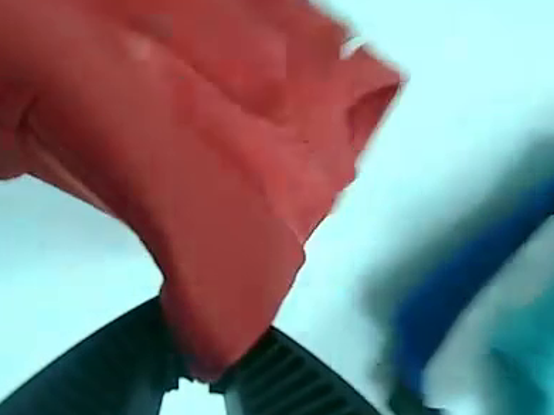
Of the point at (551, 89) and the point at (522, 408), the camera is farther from the point at (551, 89).
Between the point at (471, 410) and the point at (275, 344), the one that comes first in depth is the point at (275, 344).
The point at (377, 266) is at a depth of 26.7 centimetres.
